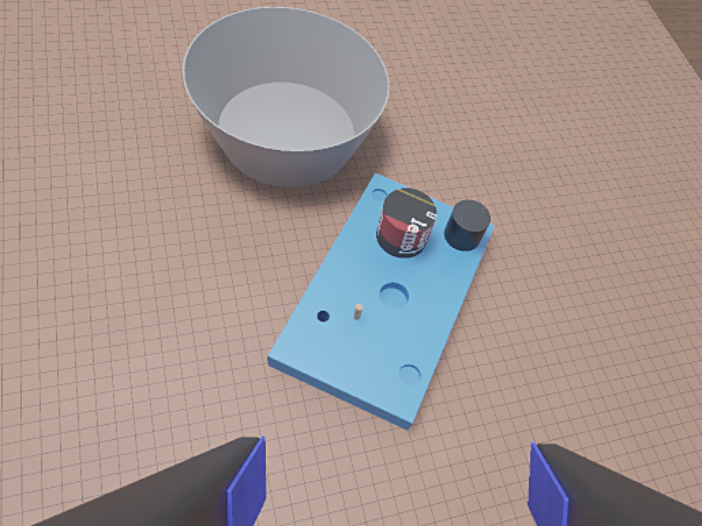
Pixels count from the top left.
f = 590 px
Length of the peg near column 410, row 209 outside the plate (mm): 39 millimetres
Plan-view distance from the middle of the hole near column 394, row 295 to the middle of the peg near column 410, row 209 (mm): 61 millimetres
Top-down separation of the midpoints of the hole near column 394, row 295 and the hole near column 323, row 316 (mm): 63 millimetres
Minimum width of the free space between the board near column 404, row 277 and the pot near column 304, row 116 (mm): 27 millimetres
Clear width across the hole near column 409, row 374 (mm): 18 millimetres
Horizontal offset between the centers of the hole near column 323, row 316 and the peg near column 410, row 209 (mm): 107 millimetres
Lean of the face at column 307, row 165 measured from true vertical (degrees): 18 degrees
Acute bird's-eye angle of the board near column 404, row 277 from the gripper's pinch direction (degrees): 69 degrees
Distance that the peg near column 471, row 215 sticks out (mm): 30 millimetres
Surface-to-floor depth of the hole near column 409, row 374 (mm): 4 millimetres
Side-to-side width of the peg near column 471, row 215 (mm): 34 millimetres
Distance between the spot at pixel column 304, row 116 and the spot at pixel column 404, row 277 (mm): 206 millimetres
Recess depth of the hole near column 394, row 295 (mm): 10 millimetres
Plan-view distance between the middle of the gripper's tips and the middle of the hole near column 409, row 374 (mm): 157 millimetres
